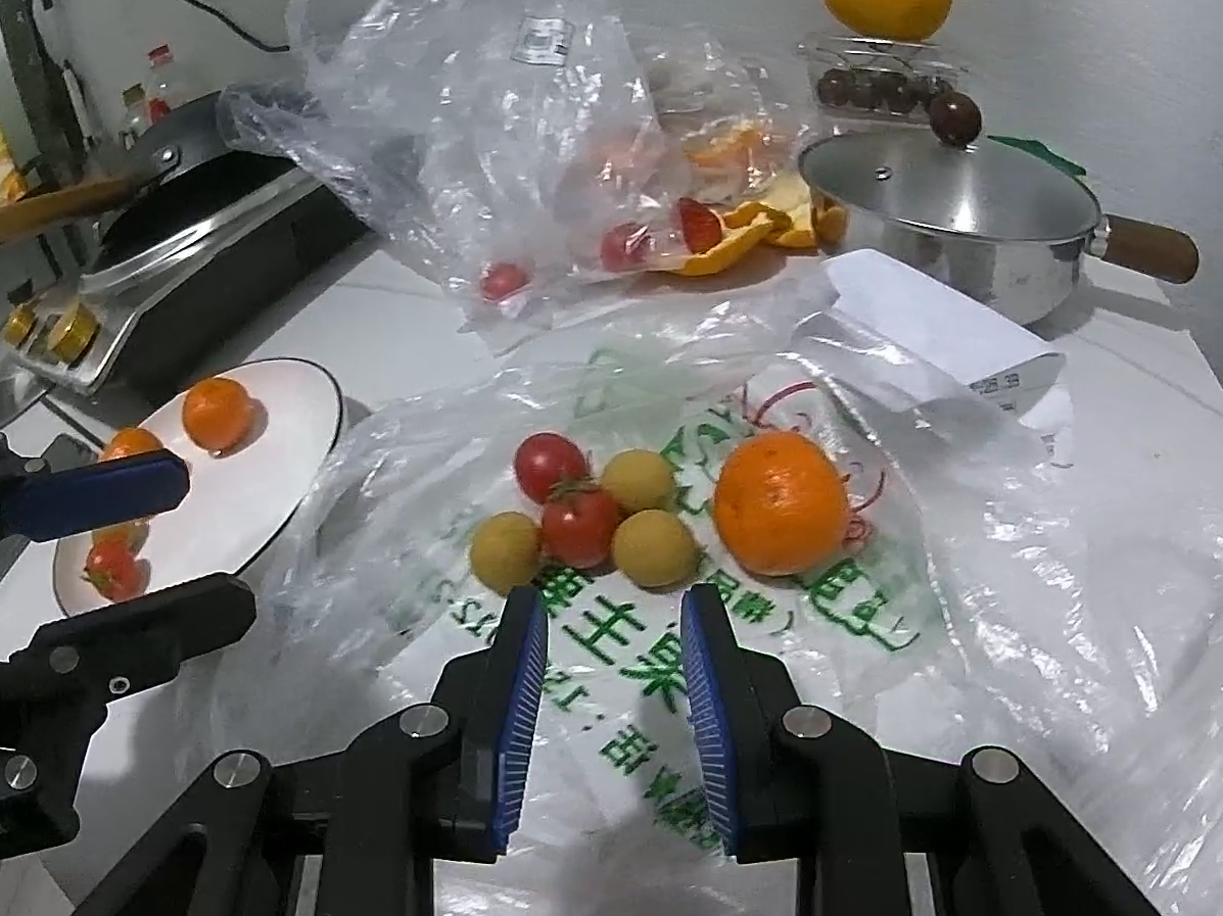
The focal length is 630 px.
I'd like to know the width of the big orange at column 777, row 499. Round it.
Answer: Approx. 4 cm.
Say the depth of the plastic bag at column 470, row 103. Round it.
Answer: Approx. 31 cm.
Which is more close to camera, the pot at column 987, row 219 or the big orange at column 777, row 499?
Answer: The big orange.
